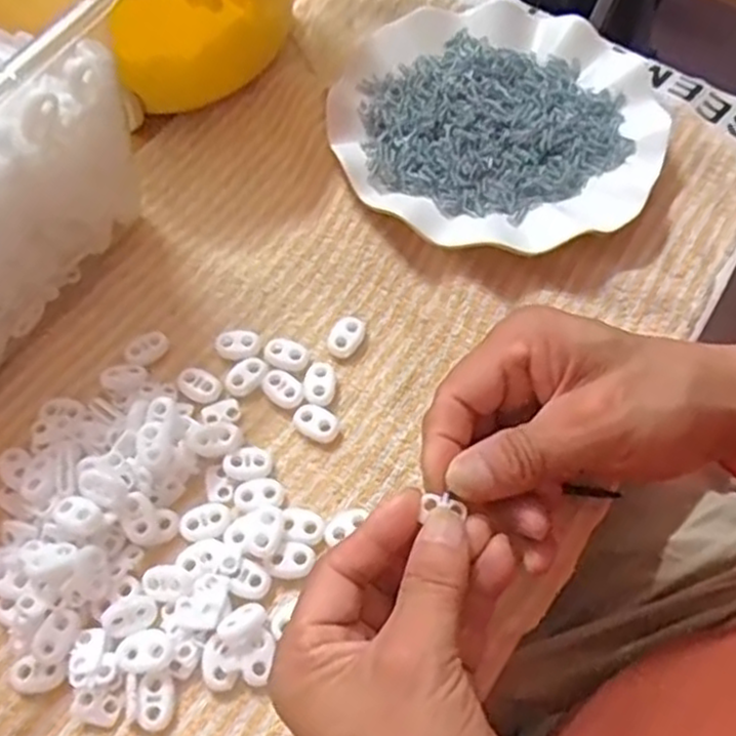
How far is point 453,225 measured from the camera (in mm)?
401

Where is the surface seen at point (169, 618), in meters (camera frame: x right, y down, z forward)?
(-0.083, 0.105, 0.311)

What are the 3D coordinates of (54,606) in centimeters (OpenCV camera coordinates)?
(-12.8, 9.8, 30.4)

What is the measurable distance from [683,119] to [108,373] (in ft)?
1.17

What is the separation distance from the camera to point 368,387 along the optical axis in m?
0.37

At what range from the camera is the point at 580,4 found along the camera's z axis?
1155 millimetres

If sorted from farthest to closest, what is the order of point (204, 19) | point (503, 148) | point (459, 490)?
1. point (503, 148)
2. point (204, 19)
3. point (459, 490)

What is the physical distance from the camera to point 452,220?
0.40m

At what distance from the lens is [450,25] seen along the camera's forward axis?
467mm

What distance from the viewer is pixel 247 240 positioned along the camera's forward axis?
41.1 cm

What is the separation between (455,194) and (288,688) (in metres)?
0.27

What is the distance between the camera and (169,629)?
306 millimetres

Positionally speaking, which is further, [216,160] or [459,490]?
[216,160]

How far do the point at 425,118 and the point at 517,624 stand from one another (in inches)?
10.94

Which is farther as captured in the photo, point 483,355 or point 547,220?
point 547,220

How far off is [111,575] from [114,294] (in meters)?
0.15

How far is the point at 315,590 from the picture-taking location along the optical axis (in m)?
0.27

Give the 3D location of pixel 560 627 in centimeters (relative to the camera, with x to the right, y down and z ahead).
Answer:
(9.2, 12.4, 36.0)

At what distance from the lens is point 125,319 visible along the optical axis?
39.3 centimetres

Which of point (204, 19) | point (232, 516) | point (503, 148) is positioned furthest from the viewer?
point (503, 148)

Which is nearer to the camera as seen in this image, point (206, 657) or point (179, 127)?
point (206, 657)

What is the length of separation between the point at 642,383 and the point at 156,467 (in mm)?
204

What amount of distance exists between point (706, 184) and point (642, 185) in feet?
0.17
